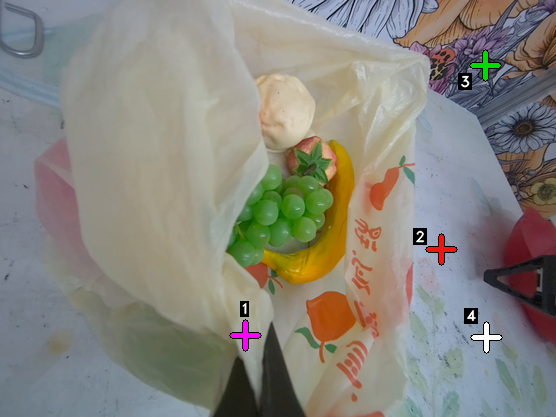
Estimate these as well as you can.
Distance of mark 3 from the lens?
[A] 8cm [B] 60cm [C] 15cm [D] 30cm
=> B
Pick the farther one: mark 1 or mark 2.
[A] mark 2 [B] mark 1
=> A
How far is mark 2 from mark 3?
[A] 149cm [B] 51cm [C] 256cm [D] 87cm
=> B
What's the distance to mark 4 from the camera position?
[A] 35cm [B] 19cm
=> A
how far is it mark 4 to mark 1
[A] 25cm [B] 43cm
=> B
